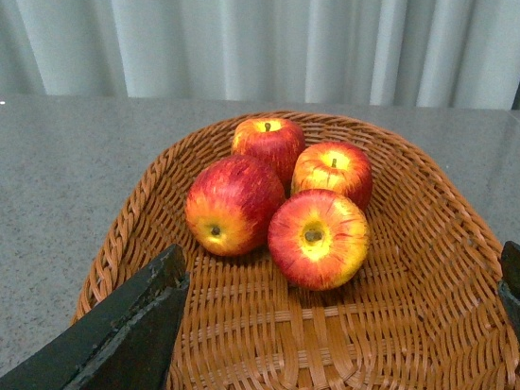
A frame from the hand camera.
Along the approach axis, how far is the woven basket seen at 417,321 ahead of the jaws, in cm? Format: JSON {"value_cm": 8.6}
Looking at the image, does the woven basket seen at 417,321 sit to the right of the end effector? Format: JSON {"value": true}
